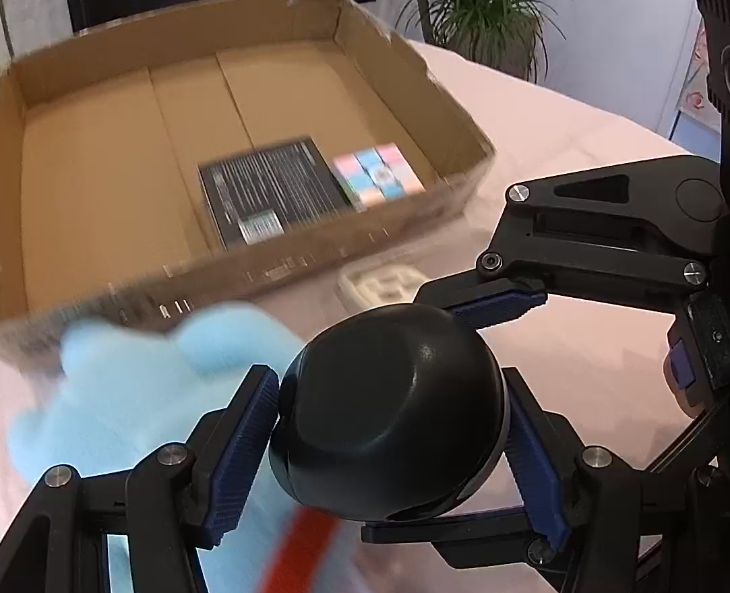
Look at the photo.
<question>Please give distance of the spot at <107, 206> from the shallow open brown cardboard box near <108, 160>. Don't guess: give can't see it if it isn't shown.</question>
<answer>Somewhere around 0.056 metres.</answer>
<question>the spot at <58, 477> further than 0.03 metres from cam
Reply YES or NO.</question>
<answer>YES.</answer>
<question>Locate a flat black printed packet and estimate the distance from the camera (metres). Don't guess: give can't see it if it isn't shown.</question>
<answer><270, 194>, 0.300 metres</answer>
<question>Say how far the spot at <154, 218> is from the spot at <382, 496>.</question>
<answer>It comes to 0.301 metres.</answer>
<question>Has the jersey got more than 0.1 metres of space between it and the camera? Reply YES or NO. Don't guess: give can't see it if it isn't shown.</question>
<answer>can't see it</answer>
